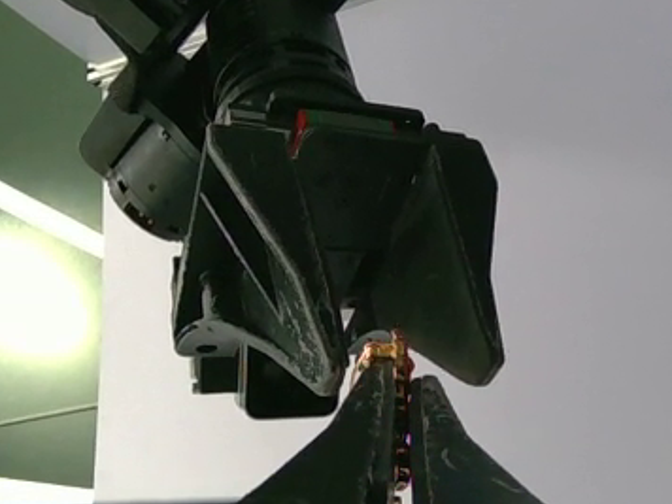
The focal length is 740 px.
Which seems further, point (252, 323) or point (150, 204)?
point (150, 204)

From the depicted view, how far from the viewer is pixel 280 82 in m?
0.260

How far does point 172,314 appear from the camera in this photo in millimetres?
266

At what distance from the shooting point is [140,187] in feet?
1.074

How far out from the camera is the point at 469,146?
22.6 cm

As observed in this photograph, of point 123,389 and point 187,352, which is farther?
point 123,389

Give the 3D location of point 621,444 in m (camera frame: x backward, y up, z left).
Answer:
(-0.672, -0.185, -0.275)

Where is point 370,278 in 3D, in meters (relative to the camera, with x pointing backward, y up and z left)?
(-0.258, -0.009, -0.013)

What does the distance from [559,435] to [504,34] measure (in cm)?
48.5

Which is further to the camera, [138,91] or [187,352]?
[138,91]

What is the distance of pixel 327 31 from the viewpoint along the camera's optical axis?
0.295 m

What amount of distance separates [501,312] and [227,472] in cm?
35.9

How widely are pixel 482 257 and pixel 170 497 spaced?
2.518 ft

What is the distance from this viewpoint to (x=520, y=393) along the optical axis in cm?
73.0

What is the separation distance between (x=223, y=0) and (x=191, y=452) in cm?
67.3

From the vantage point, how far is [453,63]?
0.907m

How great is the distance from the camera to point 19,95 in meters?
2.079
